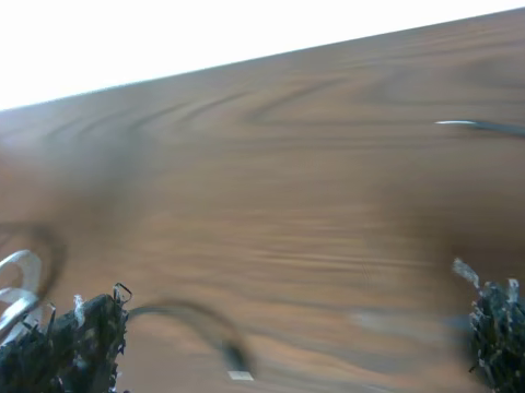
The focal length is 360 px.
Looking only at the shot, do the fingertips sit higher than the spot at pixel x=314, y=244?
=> No.
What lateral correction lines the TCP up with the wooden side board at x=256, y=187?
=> 3.3 centimeters left.
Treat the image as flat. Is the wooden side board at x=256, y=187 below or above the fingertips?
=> Above.
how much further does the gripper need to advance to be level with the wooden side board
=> 24.6 centimeters.
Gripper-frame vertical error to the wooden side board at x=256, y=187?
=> 6.6 centimeters down.
